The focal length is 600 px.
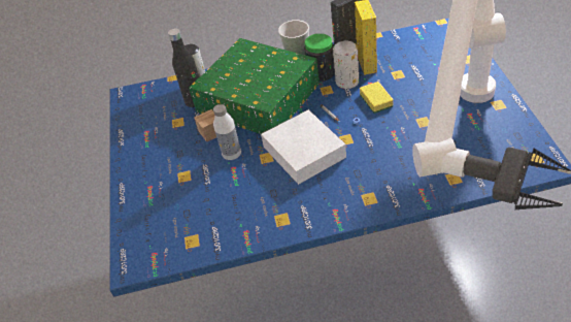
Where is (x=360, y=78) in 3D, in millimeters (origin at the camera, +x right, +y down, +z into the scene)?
(216, -237, 1739)

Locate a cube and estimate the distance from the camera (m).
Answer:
[206, 125], 1.600 m

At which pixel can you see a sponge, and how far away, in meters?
(376, 97), 1.633 meters

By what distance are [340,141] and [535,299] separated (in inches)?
35.68

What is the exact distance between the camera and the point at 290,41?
1.74m

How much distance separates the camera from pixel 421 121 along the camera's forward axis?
5.202 feet

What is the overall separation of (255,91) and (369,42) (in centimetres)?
35.0

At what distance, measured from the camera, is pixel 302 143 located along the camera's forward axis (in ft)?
4.96

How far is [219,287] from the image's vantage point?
2.07 m

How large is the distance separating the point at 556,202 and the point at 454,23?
476mm

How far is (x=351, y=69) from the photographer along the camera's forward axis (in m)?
1.67

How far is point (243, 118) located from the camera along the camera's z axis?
161.7 centimetres

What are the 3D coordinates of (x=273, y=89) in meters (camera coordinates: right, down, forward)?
(-0.030, -0.190, 1.607)

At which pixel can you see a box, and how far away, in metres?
(304, 147), 1.504 metres

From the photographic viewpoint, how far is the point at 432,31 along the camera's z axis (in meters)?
1.86

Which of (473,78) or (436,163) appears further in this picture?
(473,78)

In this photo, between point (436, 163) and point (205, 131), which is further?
point (205, 131)

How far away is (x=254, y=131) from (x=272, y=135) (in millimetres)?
102

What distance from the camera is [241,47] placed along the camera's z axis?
5.758 ft

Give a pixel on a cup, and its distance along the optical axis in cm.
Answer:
[294, 31], 180.5 cm
